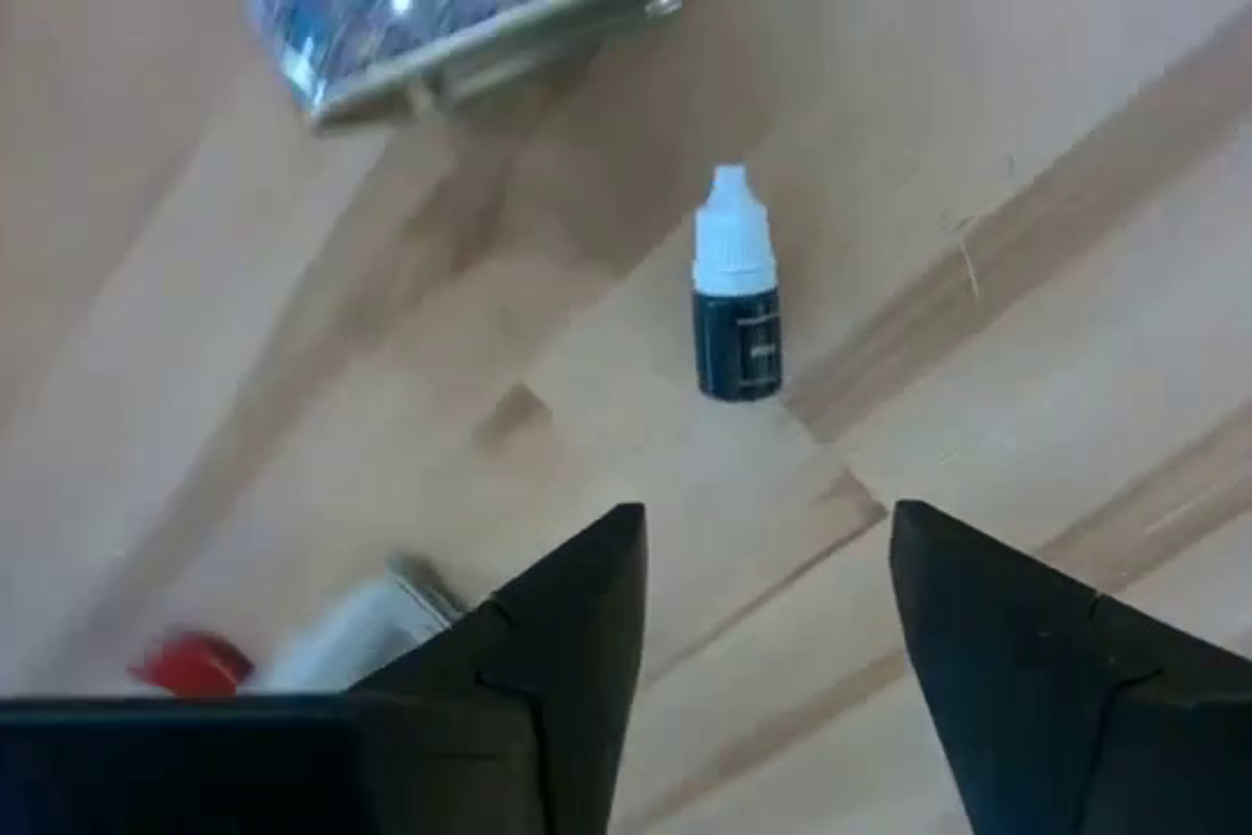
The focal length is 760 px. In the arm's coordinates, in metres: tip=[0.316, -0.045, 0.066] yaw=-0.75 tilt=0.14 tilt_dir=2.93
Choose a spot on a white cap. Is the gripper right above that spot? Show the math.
White cap: at (731, 251)
Where the gripper would land: (801, 363)
Gap right in the picture ≈ -0.015 m
Gap up in the picture ≈ 0.029 m
Picture right, in the arm's axes = (cos(yaw), sin(yaw)) = (cos(-0.75), sin(-0.75)) = (0.732, -0.682)
Picture up, in the arm's axes = (-sin(yaw), cos(yaw)) = (0.682, 0.732)
Move = gap right × picture right + gap up × picture up = -0.015 × (0.732, -0.682) + 0.029 × (0.682, 0.732) = (0.009, 0.031) m
Target = tip + move = (0.316, -0.045) + (0.009, 0.031) = (0.325, -0.014) m
Distance to move = √(0.009² + 0.031²) = 0.032 m
Lined up (within 0.02 m)? 0.032 ≥ 0.02, so no
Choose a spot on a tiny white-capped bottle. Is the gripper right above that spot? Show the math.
Tiny white-capped bottle: at (736, 300)
Where the gripper would land: (801, 363)
Gap right in the picture ≈ -0.013 m
Gap up in the picture ≈ 0.019 m
Picture right, in the arm's axes = (cos(yaw), sin(yaw)) = (cos(-0.75), sin(-0.75)) = (0.732, -0.682)
Picture up, in the arm's axes = (-sin(yaw), cos(yaw)) = (0.682, 0.732)
Move = gap right × picture right + gap up × picture up = -0.013 × (0.732, -0.682) + 0.019 × (0.682, 0.732) = (0.003, 0.023) m
Target = tip + move = (0.316, -0.045) + (0.003, 0.023) = (0.319, -0.022) m
Distance to move = √(0.003² + 0.023²) = 0.023 m
Lined up (within 0.02 m)? 0.023 ≥ 0.02, so no
